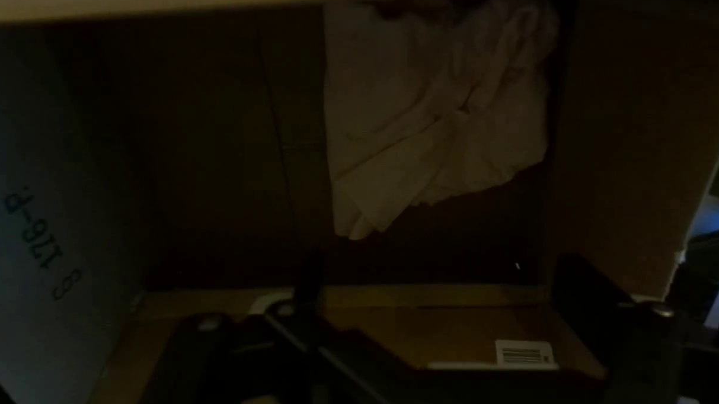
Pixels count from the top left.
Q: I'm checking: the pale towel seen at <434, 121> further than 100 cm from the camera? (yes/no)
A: No.
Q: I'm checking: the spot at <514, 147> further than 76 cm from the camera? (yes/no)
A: No.
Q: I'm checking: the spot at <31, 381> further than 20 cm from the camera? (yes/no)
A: Yes.
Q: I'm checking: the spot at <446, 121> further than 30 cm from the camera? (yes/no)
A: Yes.
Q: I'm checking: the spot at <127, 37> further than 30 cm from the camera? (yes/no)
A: Yes.
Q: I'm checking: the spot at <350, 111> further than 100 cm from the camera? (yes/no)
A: No.
